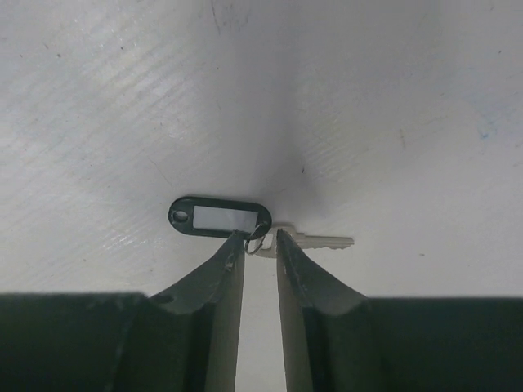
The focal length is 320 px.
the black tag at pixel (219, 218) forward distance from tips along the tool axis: 1.1 cm
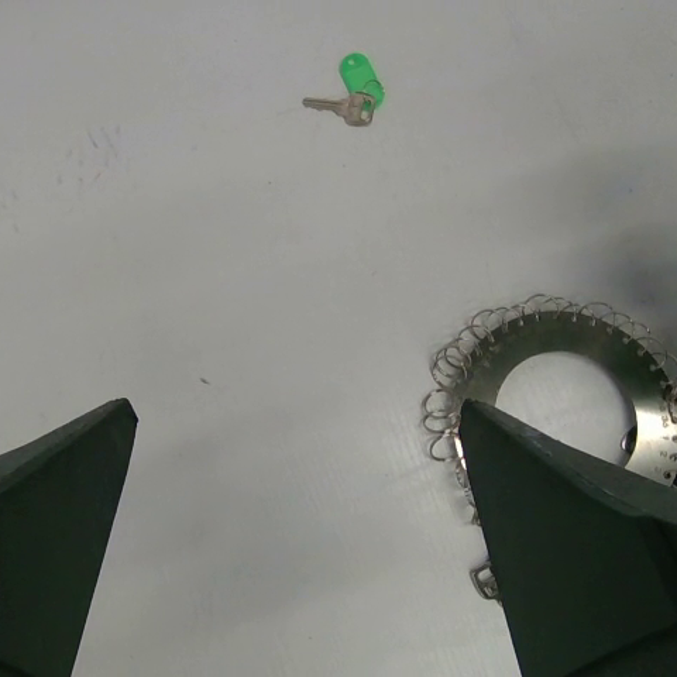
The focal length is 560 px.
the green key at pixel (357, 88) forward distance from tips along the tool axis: 32.1 cm
